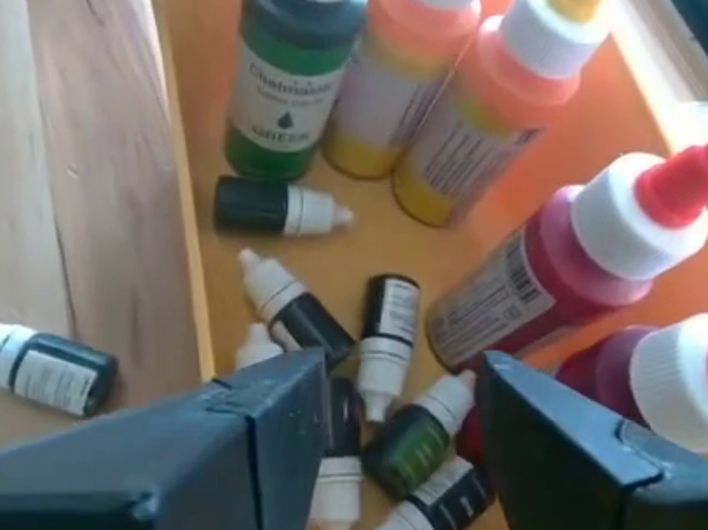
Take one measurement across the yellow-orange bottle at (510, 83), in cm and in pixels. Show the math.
Physical span ~ 3.2 cm
Opposite edges: (466, 56), (557, 112)
Span in pixels = sqrt((557 - 466)**2 + (112 - 56)**2) = 107 px
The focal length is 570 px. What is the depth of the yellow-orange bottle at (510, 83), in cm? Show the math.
Depth = focal length * physical span / span in pixels = 570 * 3.2 / 107 = 17.0 cm
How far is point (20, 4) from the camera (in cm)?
22.0
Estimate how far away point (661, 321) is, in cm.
16.8
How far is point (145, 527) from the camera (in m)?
0.037
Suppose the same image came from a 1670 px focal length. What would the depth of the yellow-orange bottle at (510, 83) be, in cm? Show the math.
Depth = focal length * physical span / span in pixels = 1670 * 3.2 / 107 = 49.9 cm
